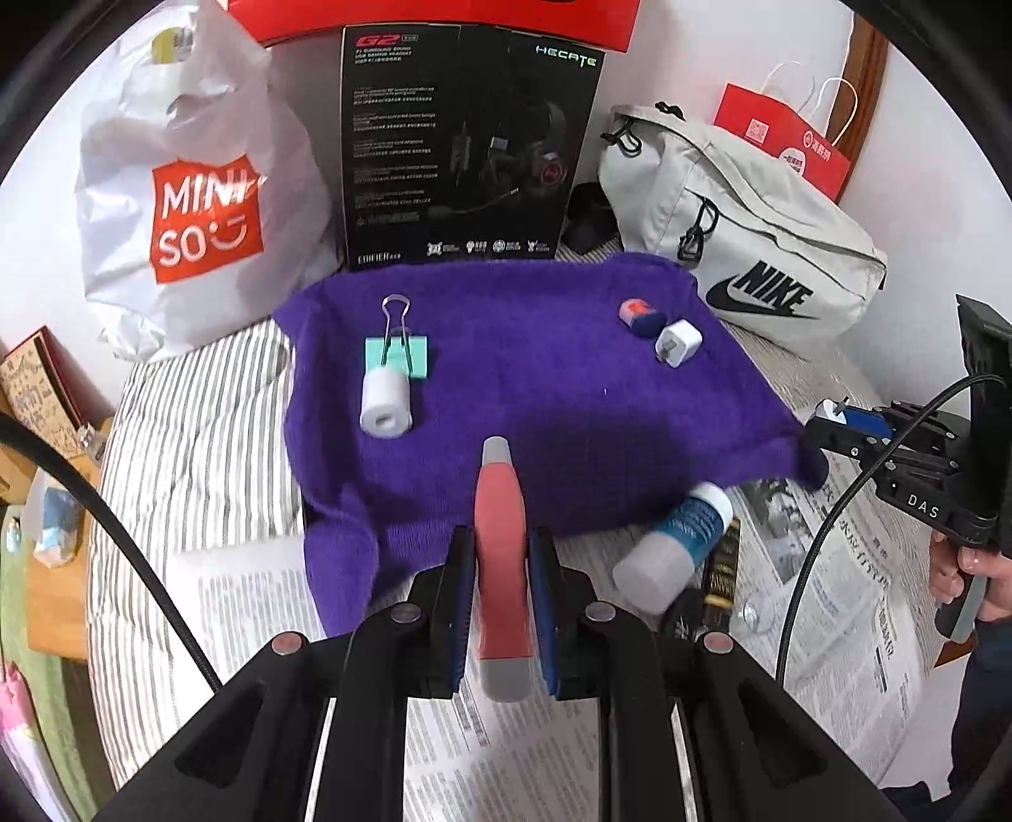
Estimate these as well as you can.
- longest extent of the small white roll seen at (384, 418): 4.2 centimetres
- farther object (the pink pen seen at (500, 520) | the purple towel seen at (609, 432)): The purple towel
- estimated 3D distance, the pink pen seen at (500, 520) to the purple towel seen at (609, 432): 14.7 centimetres
